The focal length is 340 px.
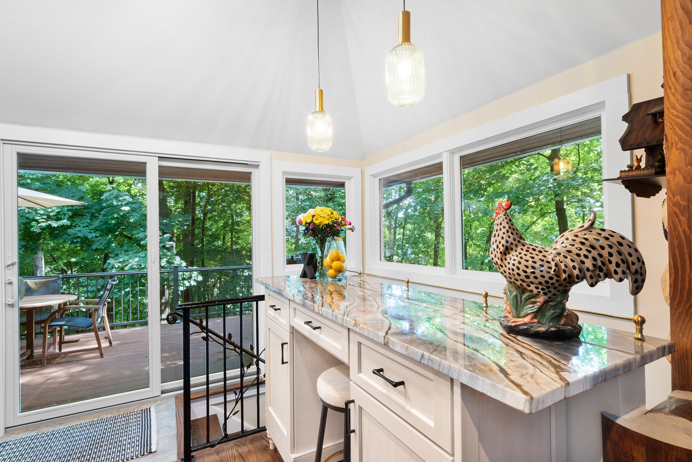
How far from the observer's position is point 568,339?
866 mm

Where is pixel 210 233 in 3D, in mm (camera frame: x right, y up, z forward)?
(-1164, -22, 2875)

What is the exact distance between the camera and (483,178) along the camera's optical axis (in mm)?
2214

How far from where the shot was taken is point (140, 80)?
2.25m

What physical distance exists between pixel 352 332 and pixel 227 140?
223 centimetres

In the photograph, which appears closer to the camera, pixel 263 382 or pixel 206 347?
pixel 206 347

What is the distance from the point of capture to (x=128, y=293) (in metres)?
2.62

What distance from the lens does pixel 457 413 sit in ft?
2.34

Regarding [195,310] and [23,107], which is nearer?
[23,107]

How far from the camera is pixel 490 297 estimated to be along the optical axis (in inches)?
80.1

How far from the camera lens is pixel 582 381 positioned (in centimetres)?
64

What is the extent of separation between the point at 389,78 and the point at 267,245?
197 cm

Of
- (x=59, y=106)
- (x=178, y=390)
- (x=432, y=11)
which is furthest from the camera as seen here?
(x=178, y=390)

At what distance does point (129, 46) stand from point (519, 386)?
2.63m

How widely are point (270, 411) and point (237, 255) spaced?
1395 mm

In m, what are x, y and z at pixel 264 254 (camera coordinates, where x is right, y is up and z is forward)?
(-0.71, -0.20, 2.89)

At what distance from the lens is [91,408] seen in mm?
2424

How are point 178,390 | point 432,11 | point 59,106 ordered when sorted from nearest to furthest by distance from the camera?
point 432,11 < point 59,106 < point 178,390

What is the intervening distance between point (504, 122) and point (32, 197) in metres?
3.16

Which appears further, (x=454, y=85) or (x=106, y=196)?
(x=106, y=196)

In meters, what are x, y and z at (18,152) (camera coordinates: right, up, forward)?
(-2.21, 0.53, 2.25)

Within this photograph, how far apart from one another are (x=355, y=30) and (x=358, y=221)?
5.48 feet

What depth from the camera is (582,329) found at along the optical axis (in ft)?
3.11
